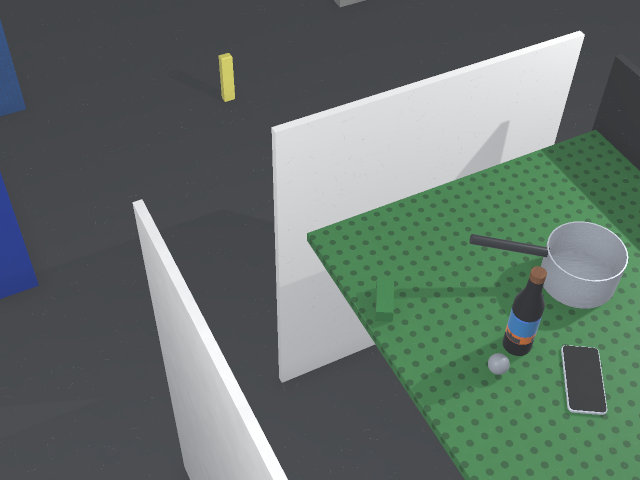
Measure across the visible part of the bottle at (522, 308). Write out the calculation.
Actual size ~ 5.7 cm
Edges: (512, 306), (541, 314)
Apparent size = sqrt((541 - 512)**2 + (314 - 306)**2) = 30 px
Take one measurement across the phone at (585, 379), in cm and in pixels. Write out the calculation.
Actual size ~ 7.6 cm
Edges: (565, 382), (602, 378)
Apparent size = sqrt((602 - 565)**2 + (382 - 378)**2) = 37 px
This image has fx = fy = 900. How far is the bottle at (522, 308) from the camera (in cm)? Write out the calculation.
Depth = focal length * actual size / apparent size = 900 * 5.7 / 30 = 171.0 cm
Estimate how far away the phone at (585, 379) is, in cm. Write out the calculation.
Depth = focal length * actual size / apparent size = 900 * 7.6 / 37 = 184.9 cm
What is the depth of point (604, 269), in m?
2.001
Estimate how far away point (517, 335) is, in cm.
179.9
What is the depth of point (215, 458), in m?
1.897
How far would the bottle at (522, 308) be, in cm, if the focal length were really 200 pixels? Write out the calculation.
Depth = focal length * actual size / apparent size = 200 * 5.7 / 30 = 38.0 cm
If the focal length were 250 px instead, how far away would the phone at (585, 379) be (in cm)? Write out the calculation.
Depth = focal length * actual size / apparent size = 250 * 7.6 / 37 = 51.4 cm
